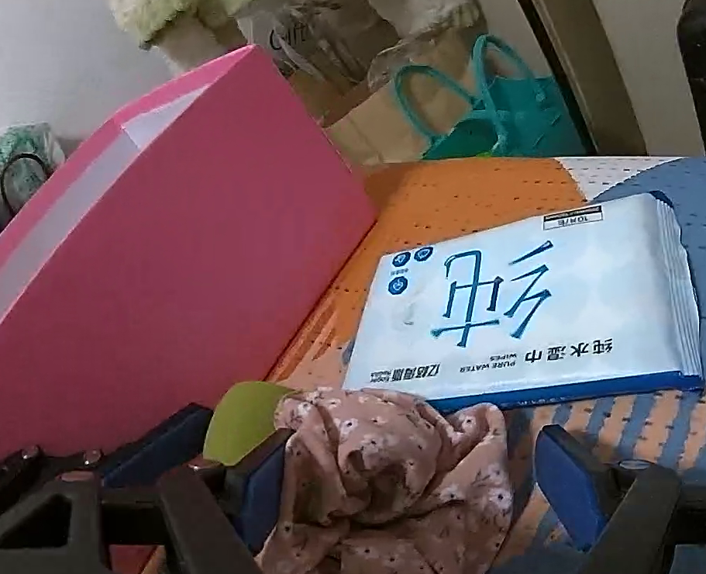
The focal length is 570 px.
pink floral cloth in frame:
YES.
